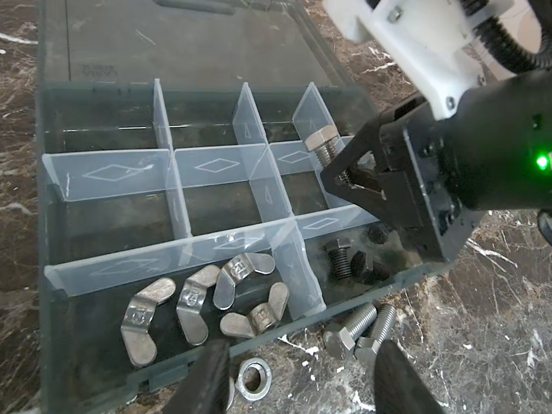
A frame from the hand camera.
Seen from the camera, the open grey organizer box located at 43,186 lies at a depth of 8.2 inches.
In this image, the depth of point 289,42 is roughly 16.7 inches.
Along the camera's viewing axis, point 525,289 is 14.6 inches out.
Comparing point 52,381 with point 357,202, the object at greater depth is point 357,202.
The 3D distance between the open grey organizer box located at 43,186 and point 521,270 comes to 18.7 inches.
